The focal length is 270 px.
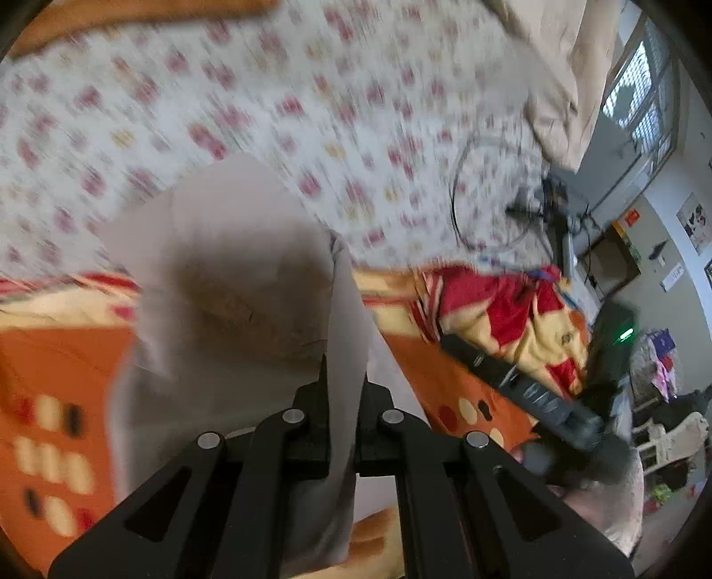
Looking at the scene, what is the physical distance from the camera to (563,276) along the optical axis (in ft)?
1.40

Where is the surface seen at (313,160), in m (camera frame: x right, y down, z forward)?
(-0.035, -0.151, 0.291)

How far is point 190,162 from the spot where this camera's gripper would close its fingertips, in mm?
245

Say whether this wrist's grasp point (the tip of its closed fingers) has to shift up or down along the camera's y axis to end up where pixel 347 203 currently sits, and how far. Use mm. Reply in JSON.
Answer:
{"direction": "up", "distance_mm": 143}

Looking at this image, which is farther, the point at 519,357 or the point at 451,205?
the point at 451,205

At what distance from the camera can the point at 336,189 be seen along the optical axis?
1.028ft

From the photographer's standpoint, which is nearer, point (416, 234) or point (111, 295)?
point (111, 295)

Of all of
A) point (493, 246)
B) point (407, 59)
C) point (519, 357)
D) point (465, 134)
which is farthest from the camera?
point (493, 246)

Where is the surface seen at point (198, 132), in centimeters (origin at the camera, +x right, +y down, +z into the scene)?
(-15.0, -16.6, 22.1)

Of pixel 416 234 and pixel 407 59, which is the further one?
pixel 416 234

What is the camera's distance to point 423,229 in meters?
0.40

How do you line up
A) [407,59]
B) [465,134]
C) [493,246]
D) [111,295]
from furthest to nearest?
1. [493,246]
2. [465,134]
3. [407,59]
4. [111,295]

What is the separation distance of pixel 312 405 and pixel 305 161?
0.910 feet

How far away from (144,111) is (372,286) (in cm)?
36.6

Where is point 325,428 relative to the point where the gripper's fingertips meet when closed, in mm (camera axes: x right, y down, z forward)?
(-5, 5, -57)

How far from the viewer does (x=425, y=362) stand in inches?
13.00

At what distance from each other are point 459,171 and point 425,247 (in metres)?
0.14

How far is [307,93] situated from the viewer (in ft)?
0.87

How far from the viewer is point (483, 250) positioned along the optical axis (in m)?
0.46

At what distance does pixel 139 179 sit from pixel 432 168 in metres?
0.39

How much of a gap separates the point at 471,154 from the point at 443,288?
0.793 feet

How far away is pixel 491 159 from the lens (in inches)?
16.26

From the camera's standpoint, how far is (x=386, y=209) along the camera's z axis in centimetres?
35.3

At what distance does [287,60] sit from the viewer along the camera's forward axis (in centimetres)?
22.4

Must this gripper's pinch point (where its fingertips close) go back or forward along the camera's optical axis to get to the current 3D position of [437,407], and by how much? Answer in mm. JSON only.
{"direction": "forward", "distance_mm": 155}

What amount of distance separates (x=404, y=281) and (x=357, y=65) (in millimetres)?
312

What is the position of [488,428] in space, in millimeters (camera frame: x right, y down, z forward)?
(191, 179, 292)
